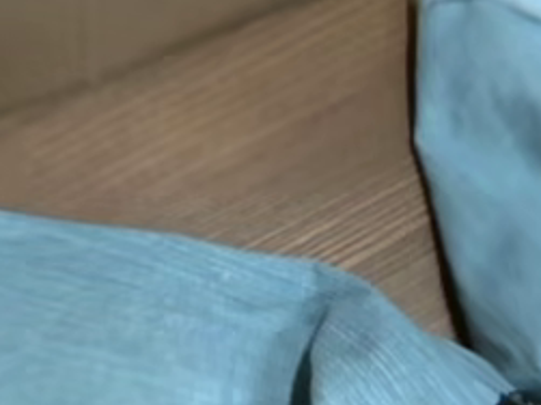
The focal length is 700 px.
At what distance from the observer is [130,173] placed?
34.8 cm

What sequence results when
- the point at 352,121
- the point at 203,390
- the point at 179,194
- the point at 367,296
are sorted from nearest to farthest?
the point at 203,390, the point at 367,296, the point at 179,194, the point at 352,121

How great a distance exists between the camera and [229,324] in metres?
0.311

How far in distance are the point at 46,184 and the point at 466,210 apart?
8.18 inches

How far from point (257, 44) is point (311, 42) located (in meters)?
0.032

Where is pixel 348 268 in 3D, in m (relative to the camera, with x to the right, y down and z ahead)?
(0.035, 0.030, 0.336)

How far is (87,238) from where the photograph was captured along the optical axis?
31.3 centimetres

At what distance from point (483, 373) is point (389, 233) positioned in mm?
76

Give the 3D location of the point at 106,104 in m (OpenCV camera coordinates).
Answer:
(-0.089, -0.053, 0.370)

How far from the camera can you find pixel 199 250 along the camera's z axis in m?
0.327

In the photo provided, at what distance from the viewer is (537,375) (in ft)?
1.039

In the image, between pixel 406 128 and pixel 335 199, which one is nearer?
pixel 335 199

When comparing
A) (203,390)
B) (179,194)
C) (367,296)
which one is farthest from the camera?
(179,194)

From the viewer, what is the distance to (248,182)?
356 mm

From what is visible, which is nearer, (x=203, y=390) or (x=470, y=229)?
(x=203, y=390)

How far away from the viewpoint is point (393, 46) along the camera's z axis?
1.390 ft

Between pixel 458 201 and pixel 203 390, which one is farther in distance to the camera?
pixel 458 201

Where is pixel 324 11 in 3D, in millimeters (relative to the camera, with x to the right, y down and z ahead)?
(32, -117, 433)

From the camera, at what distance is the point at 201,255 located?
1.069ft

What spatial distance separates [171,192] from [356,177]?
9.5 cm

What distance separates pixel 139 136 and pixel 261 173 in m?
0.067

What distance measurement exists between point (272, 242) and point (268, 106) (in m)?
0.085

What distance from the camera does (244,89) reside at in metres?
0.390
